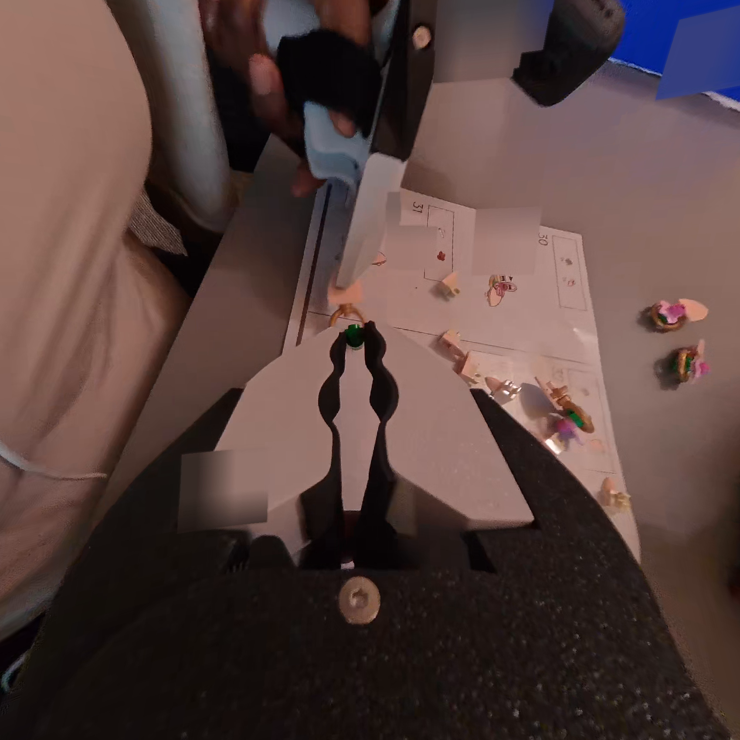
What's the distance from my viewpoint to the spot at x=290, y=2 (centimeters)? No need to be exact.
14 centimeters
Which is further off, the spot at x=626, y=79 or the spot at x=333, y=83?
The spot at x=626, y=79
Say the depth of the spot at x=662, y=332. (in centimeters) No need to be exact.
22 centimeters
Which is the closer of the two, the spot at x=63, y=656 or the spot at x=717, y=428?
The spot at x=63, y=656
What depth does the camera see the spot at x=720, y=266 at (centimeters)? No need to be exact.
26 centimeters
